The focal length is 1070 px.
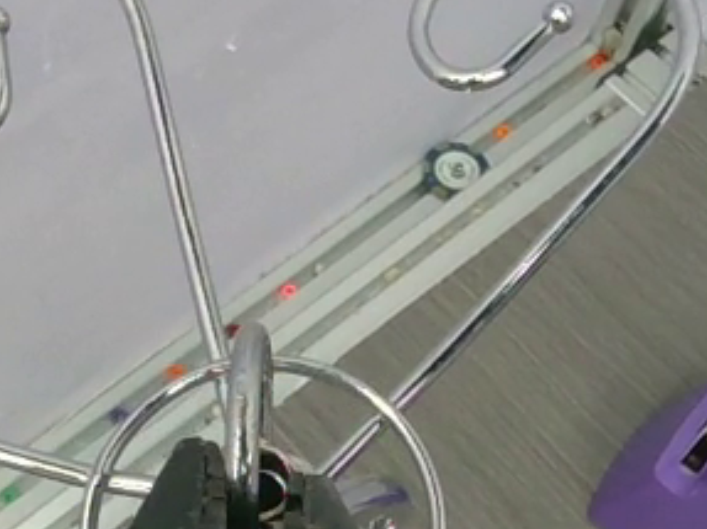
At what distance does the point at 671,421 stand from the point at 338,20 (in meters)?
0.228

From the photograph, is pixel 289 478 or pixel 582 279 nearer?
pixel 289 478

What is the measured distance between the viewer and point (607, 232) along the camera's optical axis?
580mm

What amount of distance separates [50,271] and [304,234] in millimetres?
189

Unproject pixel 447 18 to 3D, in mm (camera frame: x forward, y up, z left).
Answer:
(542, 120, -45)

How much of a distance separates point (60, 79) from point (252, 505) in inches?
10.32

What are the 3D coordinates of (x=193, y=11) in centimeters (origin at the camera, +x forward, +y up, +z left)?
(38.7, 9.0, 5.8)

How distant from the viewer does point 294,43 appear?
1.475ft

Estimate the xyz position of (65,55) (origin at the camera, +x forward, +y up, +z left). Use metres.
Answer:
(0.353, 0.068, 0.095)

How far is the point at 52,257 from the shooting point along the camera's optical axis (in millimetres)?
433

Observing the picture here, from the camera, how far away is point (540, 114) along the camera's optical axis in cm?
65.0

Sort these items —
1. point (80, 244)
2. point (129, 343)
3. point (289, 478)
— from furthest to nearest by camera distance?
1. point (129, 343)
2. point (80, 244)
3. point (289, 478)

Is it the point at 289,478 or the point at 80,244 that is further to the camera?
the point at 80,244

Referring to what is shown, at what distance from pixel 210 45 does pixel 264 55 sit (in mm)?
38

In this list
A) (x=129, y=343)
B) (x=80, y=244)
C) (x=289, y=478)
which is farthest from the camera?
(x=129, y=343)

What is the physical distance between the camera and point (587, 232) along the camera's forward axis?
1.900 ft

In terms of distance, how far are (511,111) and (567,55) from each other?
0.052m

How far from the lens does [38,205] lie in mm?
400

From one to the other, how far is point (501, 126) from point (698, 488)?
27.8cm

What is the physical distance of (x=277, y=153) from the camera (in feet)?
1.670

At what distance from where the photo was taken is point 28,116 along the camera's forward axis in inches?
14.22

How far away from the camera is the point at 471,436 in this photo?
1.694 feet

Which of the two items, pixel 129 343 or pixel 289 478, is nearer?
pixel 289 478
